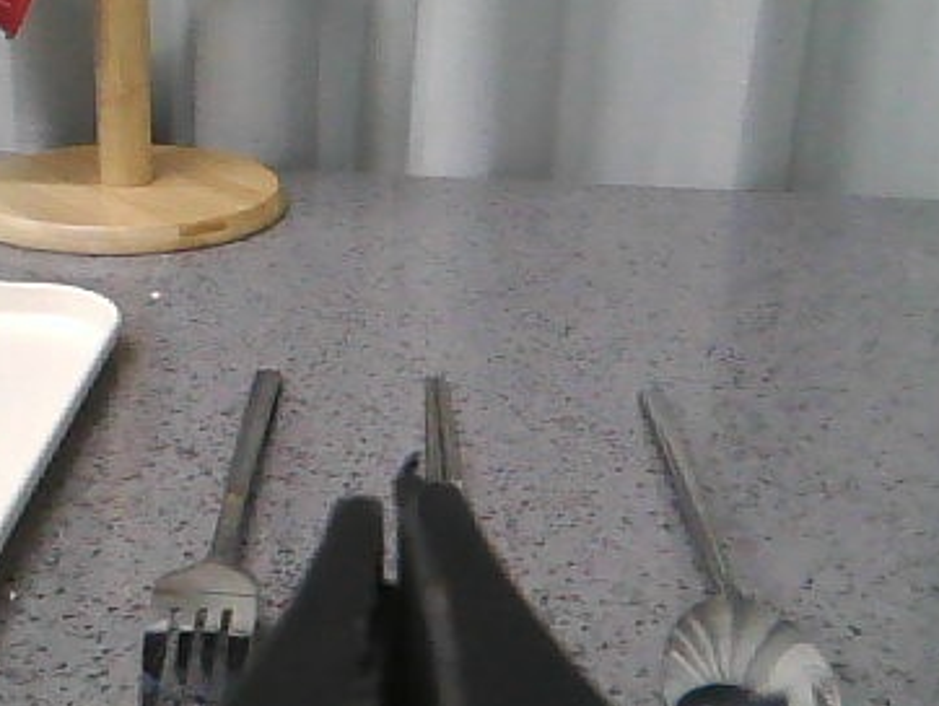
1. Relative to the TCP, is the spoon at column 750, row 694 off to the right? Answer yes or no.
Yes
2. Work out how much the end effector should move sideways and vertically to point at the fork at column 195, row 645. Answer in m. Reply in plain English.
Needs 0.042 metres to the left and 0.103 metres down to point at the fork at column 195, row 645.
3. How far must the jaws travel forward to reach the level of the spoon at column 750, row 694, in m? Tell me briefly.
Something like 0.126 metres.
